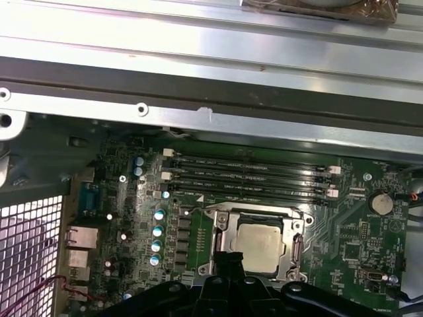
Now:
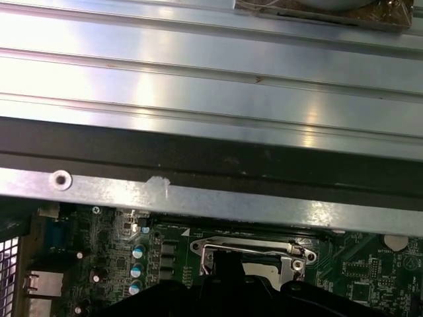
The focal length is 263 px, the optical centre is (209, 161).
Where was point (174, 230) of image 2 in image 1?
[190, 196]
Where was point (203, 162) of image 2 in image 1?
[234, 97]
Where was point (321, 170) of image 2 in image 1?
[311, 103]
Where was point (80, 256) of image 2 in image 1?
[110, 217]
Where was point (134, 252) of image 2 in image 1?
[156, 214]
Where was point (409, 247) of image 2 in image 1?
[394, 212]
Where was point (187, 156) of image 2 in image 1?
[224, 93]
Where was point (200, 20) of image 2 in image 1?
[211, 15]
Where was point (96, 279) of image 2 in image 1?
[124, 237]
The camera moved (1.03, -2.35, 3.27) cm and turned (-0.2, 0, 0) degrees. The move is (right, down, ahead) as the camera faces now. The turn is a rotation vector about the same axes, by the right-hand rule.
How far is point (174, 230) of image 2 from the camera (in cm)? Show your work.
In image 1: (190, 196)
Lens distortion: small
Corrected for the turn = (190, 196) rotated by (0.2, 0, 0) degrees = (190, 195)
Parallax in y = 195 - 230 = -35 px
Pixels from centre = 195 - 161 = 34 px
Depth = (focal length * move down - pixels from centre * move ahead) / parallax = (263 * (-2.35) - 34 * 3.27) / (-35) = (-618.05 - 111.18) / (-35) = -729.23 / (-35) = 20.8 cm
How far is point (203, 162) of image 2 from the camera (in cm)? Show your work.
In image 1: (234, 97)
Lens distortion: small
Corrected for the turn = (234, 97) rotated by (0.2, 0, 0) degrees = (234, 96)
Parallax in y = 96 - 162 = -66 px
Pixels from centre = 96 - 161 = -65 px
Depth = (focal length * move down - pixels from centre * move ahead) / parallax = (263 * (-2.35) - (-65) * 3.27) / (-66) = (-618.05 - (-212.55)) / (-66) = -405.5 / (-66) = 6.1 cm
